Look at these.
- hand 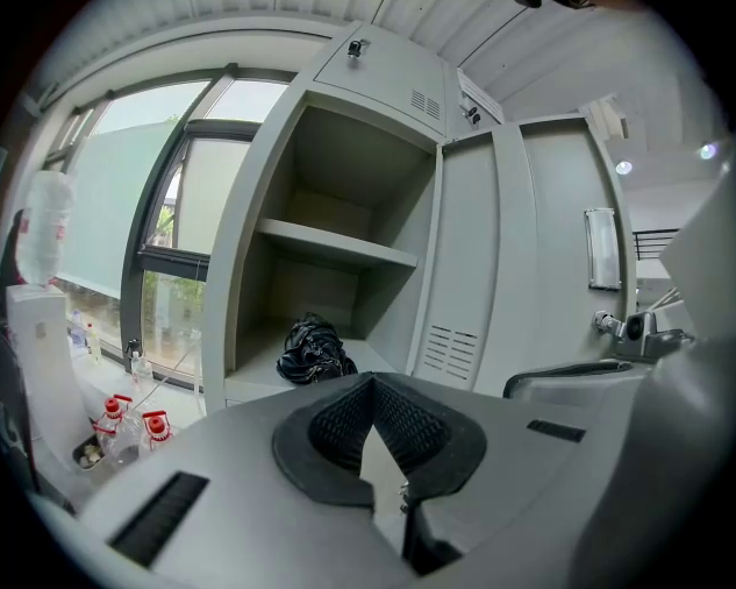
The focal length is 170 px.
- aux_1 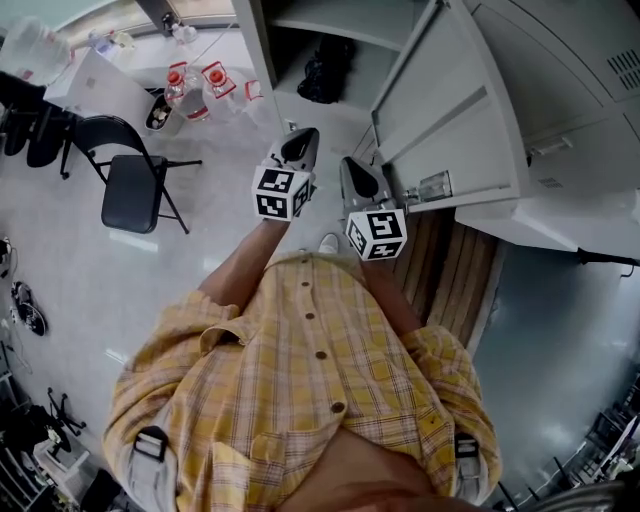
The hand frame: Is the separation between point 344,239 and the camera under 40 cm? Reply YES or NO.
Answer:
YES
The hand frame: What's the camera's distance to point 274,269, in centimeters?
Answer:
51.9 cm
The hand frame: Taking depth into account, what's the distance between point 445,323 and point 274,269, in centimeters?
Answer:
51.1 cm
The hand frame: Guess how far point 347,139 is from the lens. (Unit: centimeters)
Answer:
27.6 cm
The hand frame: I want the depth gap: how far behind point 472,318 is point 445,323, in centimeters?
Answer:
3.1 cm
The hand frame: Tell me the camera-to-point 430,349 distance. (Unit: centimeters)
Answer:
24.5 cm
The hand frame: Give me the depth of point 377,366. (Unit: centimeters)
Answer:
31.8 cm
